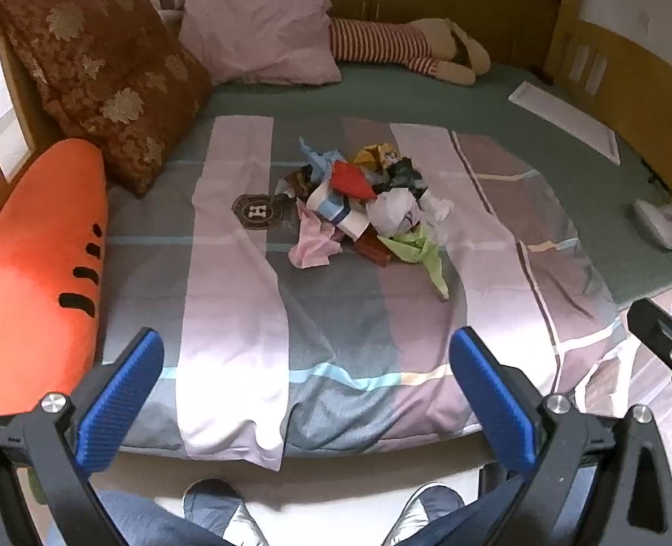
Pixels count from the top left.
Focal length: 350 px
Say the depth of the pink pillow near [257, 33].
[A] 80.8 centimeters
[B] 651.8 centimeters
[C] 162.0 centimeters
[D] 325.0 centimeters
A
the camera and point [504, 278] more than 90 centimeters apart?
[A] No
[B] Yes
A
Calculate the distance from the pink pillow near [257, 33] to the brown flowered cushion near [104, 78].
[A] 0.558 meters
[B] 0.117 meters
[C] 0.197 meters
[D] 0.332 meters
A
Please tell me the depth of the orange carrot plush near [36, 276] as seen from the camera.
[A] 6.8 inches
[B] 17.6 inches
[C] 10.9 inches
C
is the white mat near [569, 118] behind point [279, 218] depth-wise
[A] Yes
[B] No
A
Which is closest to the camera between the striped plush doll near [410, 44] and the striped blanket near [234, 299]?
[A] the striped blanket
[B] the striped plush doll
A
